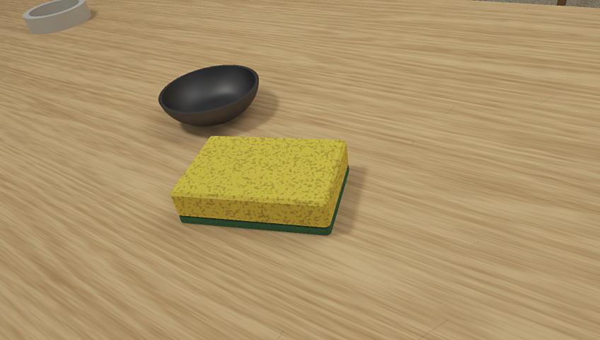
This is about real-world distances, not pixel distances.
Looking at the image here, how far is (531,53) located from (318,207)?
294mm

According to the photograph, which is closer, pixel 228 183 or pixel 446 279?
pixel 446 279

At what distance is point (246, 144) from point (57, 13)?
53.1 centimetres

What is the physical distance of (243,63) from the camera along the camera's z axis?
51.8 centimetres

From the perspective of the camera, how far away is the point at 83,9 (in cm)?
72.9

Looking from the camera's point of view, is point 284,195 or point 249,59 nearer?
point 284,195

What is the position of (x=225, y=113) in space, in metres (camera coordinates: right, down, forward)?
(-0.062, -0.047, 0.390)

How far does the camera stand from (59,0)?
76.4 cm

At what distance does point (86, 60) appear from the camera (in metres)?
0.59

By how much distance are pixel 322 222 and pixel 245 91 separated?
0.656ft

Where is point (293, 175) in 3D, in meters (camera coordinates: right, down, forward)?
(-0.004, 0.003, 0.299)

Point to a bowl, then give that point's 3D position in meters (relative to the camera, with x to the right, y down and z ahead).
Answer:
[210,95], at (-0.086, -0.072, 0.454)

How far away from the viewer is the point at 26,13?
726mm

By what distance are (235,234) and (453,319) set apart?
0.461ft

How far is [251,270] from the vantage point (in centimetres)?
27.7

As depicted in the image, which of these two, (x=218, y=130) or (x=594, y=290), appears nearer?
(x=594, y=290)

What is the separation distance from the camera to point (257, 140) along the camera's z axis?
13.31 inches

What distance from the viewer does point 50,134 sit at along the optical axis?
0.45m
